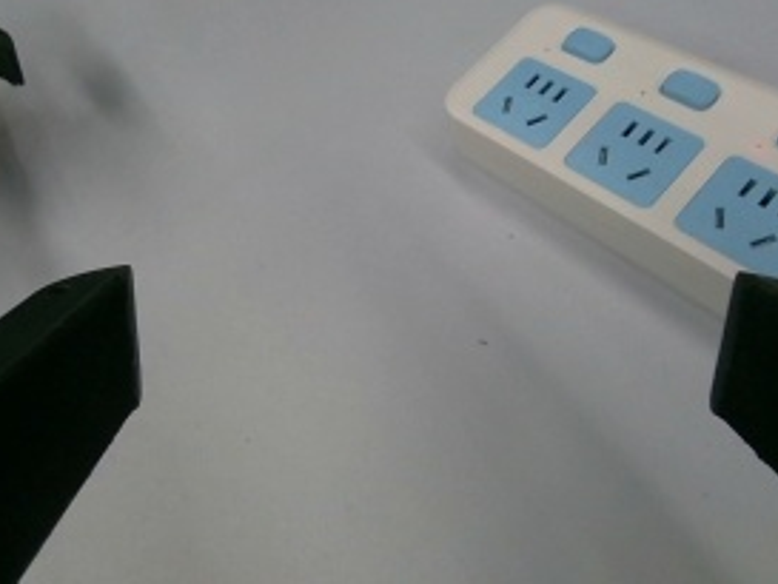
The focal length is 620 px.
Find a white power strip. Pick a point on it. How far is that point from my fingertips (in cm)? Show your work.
Where the fingertips would meet: at (409, 278), depth ≈ 11.2 cm
White power strip: at (716, 178), depth ≈ 19.8 cm
Forward = object depth - fingertip depth = 19.8 - 11.2 = 8.6 cm
Right of the fingertips ≈ 10.5 cm
Down from the fingertips ≈ -2.7 cm
Straight-line distance = √(forward² + right² + down²) = √(8.6² + 10.5² + (-2.7)²) = 13.8 cm
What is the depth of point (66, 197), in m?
0.322
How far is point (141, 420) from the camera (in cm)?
24.7
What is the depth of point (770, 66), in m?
0.245
